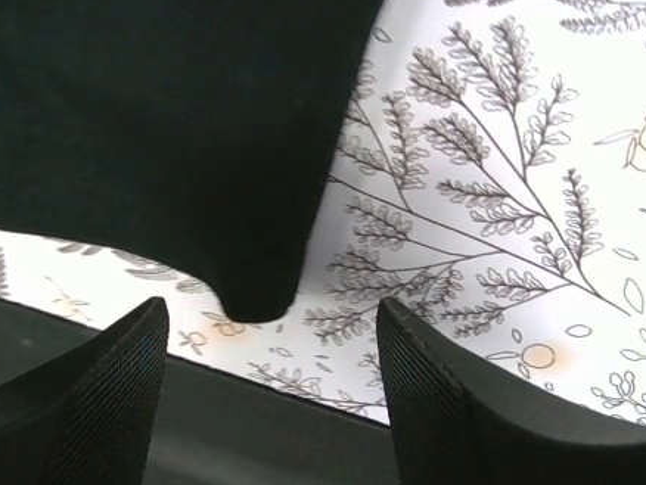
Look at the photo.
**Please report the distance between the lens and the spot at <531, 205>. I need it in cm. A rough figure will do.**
15 cm

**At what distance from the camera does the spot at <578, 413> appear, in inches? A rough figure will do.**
3 in

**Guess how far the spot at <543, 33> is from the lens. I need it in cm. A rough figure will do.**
13 cm

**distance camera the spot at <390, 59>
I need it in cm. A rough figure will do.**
14 cm

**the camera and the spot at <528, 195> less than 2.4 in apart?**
no

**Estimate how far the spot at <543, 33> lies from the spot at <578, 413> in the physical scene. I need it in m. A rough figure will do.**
0.09 m

